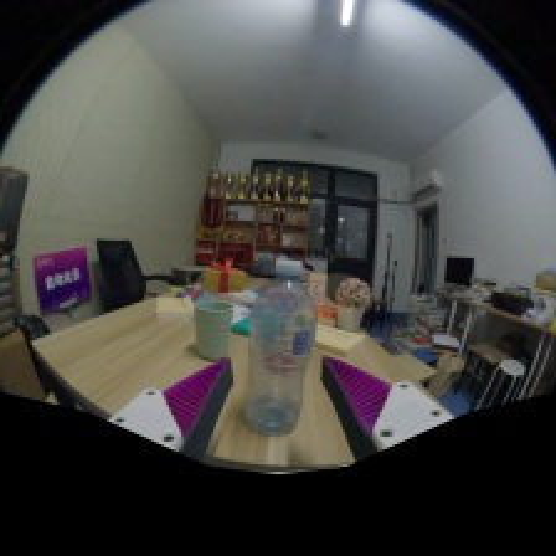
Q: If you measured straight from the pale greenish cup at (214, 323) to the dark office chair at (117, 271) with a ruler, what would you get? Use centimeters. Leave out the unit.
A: 146.1
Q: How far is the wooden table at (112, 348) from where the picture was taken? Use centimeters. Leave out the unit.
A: 33.4
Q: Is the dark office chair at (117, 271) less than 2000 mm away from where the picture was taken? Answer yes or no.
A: yes
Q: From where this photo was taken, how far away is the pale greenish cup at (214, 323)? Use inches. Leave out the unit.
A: 15.1
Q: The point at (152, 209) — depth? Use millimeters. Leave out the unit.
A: 2153
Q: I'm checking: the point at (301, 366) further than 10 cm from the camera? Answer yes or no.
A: yes
